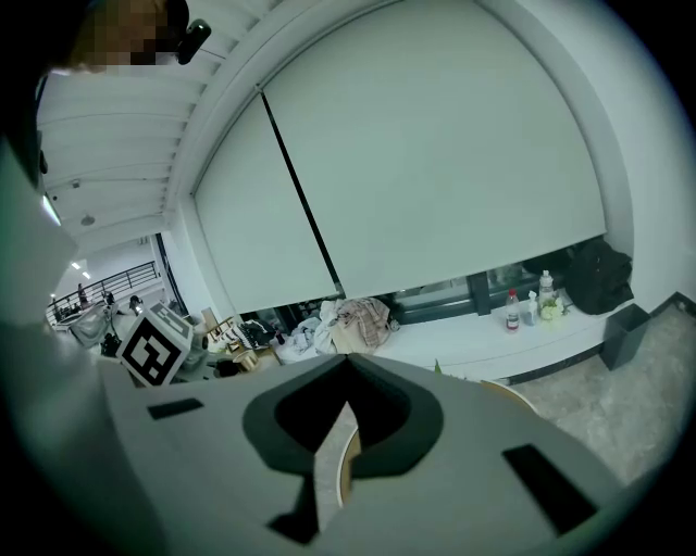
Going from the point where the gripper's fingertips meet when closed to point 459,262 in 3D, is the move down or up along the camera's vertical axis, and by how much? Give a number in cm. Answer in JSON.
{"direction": "up", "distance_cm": 11.5}

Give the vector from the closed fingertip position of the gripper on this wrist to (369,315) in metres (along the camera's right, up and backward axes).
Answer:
(0.132, -0.190, -0.844)

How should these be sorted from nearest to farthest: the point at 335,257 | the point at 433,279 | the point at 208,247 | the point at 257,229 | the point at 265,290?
the point at 433,279
the point at 335,257
the point at 257,229
the point at 265,290
the point at 208,247

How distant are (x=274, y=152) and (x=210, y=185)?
1233mm

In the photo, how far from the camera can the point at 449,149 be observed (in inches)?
23.07

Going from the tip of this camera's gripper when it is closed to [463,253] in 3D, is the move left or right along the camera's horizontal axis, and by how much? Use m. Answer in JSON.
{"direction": "right", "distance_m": 0.583}

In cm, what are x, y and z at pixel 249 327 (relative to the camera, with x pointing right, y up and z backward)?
(-85.2, -45.8, -126.3)

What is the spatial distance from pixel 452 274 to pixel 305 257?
3.089ft

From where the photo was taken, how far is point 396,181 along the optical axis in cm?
74.8

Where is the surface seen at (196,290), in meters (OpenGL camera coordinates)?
(-2.583, -0.272, -2.204)

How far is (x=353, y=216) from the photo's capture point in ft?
2.980

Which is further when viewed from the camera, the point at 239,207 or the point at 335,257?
the point at 239,207

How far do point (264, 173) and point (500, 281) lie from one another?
74.93 inches

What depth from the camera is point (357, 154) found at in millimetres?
777

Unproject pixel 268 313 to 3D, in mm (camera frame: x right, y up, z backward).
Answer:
(-1111, -539, -2119)

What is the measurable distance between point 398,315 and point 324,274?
1.978 feet

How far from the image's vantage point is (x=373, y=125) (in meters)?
0.683

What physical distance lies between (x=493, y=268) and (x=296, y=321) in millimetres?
1776

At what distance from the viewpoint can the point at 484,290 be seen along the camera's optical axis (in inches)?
29.59

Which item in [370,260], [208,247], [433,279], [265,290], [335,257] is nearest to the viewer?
[433,279]

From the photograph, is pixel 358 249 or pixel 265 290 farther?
pixel 265 290

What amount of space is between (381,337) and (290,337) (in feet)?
2.922

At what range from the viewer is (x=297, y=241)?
3.733 feet

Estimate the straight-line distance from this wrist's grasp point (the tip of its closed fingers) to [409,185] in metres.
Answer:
0.854

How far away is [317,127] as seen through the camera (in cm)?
80.0

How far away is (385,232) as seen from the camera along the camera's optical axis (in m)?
0.861

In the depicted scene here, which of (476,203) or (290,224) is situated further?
(290,224)
